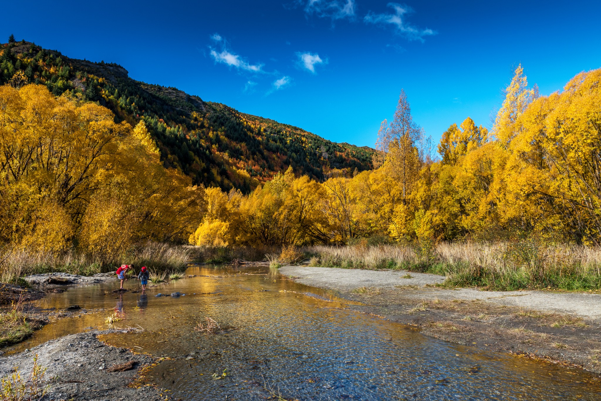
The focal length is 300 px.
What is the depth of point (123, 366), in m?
3.869
